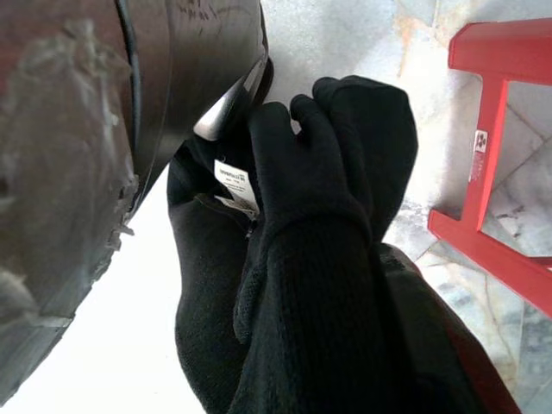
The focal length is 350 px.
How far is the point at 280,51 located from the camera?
537 millimetres

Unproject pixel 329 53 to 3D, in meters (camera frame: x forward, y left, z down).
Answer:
(0.539, -0.084, -0.228)

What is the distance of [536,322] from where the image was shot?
72.8 cm

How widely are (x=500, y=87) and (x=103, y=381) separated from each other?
1.035 meters

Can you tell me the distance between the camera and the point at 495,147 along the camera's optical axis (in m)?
0.453

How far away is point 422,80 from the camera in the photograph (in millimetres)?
558

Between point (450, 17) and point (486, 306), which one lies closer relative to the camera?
point (450, 17)

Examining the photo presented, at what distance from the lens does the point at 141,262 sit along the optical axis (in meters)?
0.665

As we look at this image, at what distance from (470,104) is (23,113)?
2.106 ft

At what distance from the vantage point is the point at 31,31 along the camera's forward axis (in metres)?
0.065

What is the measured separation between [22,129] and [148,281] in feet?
2.223

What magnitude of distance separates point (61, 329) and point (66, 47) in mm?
73

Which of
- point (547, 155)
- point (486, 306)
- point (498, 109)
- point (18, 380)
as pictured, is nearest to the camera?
point (18, 380)

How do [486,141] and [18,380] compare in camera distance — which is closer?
[18,380]

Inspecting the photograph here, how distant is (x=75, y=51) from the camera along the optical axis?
7.3cm

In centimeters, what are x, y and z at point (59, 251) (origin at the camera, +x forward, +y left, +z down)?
(8.3, 5.1, 1.2)

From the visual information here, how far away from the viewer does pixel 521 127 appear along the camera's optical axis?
1.908ft

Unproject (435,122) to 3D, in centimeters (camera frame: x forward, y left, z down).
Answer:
(58.5, -27.2, -13.2)

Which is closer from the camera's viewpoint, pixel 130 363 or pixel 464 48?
pixel 464 48

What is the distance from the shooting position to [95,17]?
0.269 feet

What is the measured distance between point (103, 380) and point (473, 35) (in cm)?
105.9

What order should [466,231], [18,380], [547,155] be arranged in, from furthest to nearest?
1. [547,155]
2. [466,231]
3. [18,380]

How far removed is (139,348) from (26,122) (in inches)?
33.19
